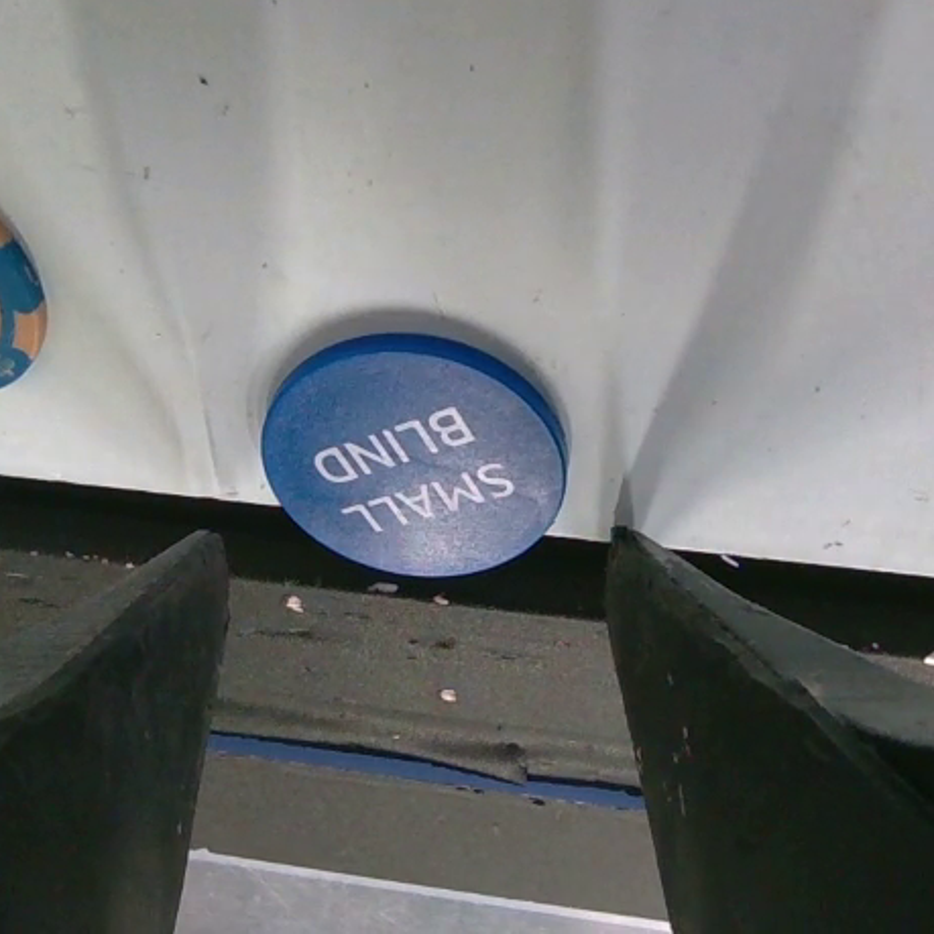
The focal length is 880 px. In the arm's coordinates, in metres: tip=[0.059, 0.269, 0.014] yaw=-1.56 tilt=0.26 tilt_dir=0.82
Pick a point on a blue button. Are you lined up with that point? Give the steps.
Blue button: at (416, 454)
Spot straight below the gripper: (417, 550)
Error right in the picture ≈ 0.000 m
Error up in the picture ≈ 0.020 m
Picture right, in the arm's axes = (cos(yaw), sin(yaw)) = (cos(-1.56), sin(-1.56)) = (0.011, -1.000)
Picture up, in the arm's axes = (-sin(yaw), cos(yaw)) = (1.000, 0.011)
Move = error right * picture right + error up * picture up = 0.000 * (0.011, -1.000) + 0.020 * (1.000, 0.011) = (0.020, 0.000) m
Target = tip + move = (0.059, 0.269) + (0.020, 0.000) = (0.079, 0.269) m
Distance to move = sqrt(0.020^2 + 0.000^2) = 0.02000 m
Lined up (within 0.02 m)? 0.02000 >= 0.02, so no
